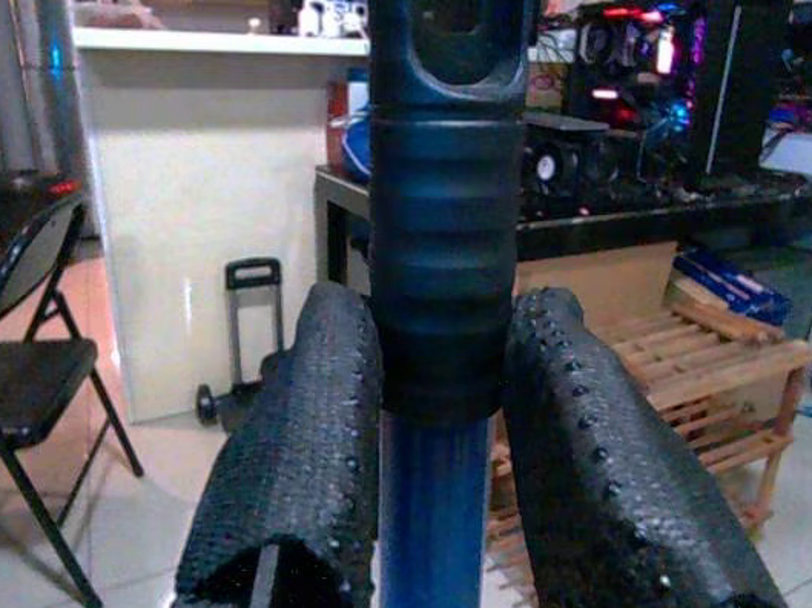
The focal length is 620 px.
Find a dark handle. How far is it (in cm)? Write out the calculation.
Pixel: (235, 278)
Edges: (226, 276), (279, 269)
Span in the image = √((279 − 226)² + (276 − 269)²) = 53 px
Actual span ≈ 13.6 cm
Depth = focal length × actual span / span in the image = 620 × 13.6 / 53 = 159.1 cm
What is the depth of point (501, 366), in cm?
9.6
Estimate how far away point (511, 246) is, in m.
0.094
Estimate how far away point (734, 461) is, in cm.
111.9
